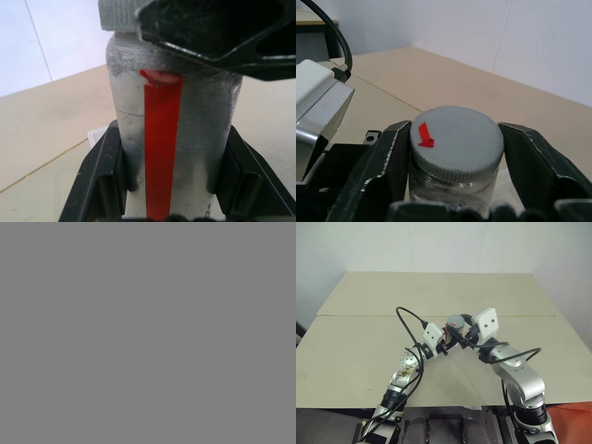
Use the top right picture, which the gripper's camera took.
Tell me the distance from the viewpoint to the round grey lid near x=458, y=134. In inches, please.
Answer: 3.4 in.
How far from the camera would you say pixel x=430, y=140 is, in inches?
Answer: 3.2 in.
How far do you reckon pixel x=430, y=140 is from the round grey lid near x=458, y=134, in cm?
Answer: 1.4 cm.
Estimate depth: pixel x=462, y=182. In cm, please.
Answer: 7.4 cm.
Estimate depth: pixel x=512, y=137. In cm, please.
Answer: 8.3 cm.
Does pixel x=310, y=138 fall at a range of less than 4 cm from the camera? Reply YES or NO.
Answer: NO.
